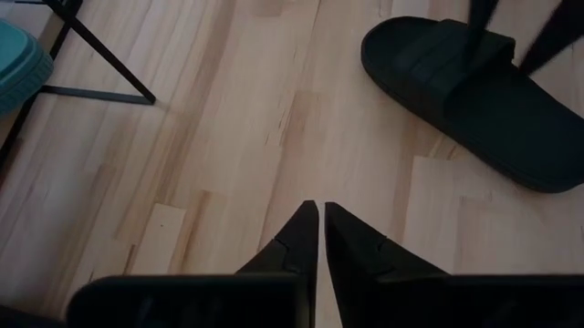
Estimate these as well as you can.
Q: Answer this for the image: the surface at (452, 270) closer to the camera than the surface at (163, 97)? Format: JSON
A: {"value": true}
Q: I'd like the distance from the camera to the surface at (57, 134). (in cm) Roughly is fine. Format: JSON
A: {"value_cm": 40}
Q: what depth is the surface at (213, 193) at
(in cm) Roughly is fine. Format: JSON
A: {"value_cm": 33}
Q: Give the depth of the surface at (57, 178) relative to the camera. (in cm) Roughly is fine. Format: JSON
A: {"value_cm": 38}
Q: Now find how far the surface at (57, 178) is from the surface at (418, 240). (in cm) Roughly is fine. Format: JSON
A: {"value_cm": 44}
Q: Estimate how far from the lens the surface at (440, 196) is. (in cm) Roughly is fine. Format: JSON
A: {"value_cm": 29}
